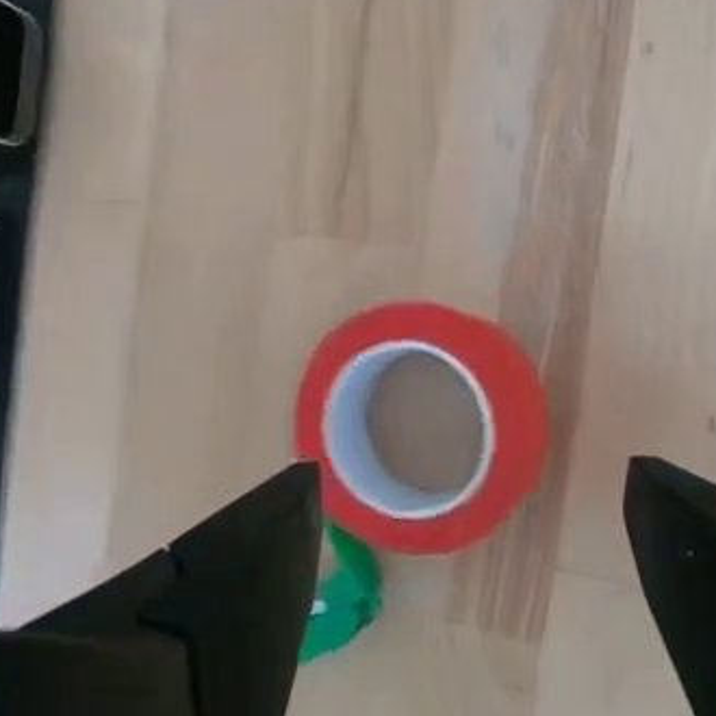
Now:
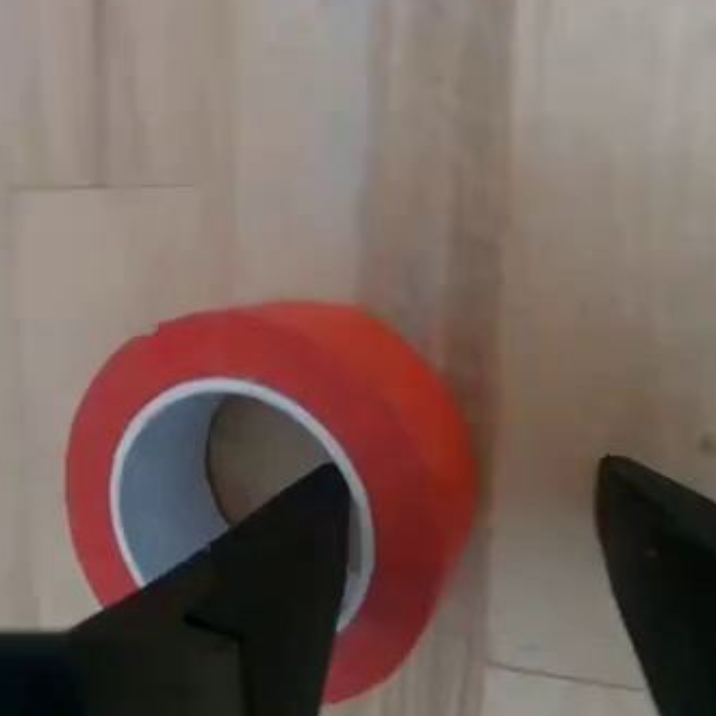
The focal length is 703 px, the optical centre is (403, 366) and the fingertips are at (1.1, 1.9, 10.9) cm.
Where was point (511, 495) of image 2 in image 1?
[582, 457]
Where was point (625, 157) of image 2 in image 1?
[672, 249]
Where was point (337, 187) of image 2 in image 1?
[493, 253]
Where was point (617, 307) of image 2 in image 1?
[660, 341]
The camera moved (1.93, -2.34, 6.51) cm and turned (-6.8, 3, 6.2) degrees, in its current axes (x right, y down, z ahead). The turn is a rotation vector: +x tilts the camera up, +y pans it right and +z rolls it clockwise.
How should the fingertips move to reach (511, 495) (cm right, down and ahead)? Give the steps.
In image 1: (582, 457)
Lens distortion: small
Without the rotation = (582, 457) rotated by (6.8, -3, -6.2) degrees = (546, 355)
Parallax in y = 355 - 495 = -140 px
Pixels from centre = 355 - 366 = -11 px
Depth = (focal length · move down - pixels from centre · move ahead) / parallax = (703 · (-2.34) - (-11) · 6.51) / (-140) = (-1645.02 - (-71.61)) / (-140) = -1573.41 / (-140) = 11.2 cm
Right of the camera = (x - centre x) · depth / focal length = (511 - 403) · 11.2 / 703 = 1.7 cm
Down from the camera = (y - centre y) · depth / focal length = (495 - 366) · 11.2 / 703 = 2.1 cm
Offset = (right, down, depth) - fingertips = (1.7, 2.1, 11.2) - (1.1, 1.9, 10.9) = (0.6, 0.2, 0.3) cm
Between the fingers? yes
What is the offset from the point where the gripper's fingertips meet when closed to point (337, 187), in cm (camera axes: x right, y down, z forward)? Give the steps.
In image 1: (493, 253)
Lens distortion: small
Without the rotation = (493, 253) rotated by (6.8, -3, -6.2) degrees = (440, 159)
Parallax in x = 440 - 337 = 103 px
Pixels from centre = 440 - 403 = 37 px
Depth = (focal length · move right - pixels from centre · move ahead) / parallax = (703 · 1.93 - 37 · 6.51) / 103 = (1356.79 - 240.87) / 103 = 1115.92 / 103 = 10.8 cm
Right of the camera = (x - centre x) · depth / focal length = (337 - 403) · 10.8 / 703 = -1.0 cm
Down from the camera = (y - centre y) · depth / focal length = (187 - 366) · 10.8 / 703 = -2.7 cm
Offset = (right, down, depth) - fingertips = (-1.0, -2.7, 10.8) - (1.1, 1.9, 10.9) = (-2.1, -4.6, -0.1) cm
Between the fingers? no
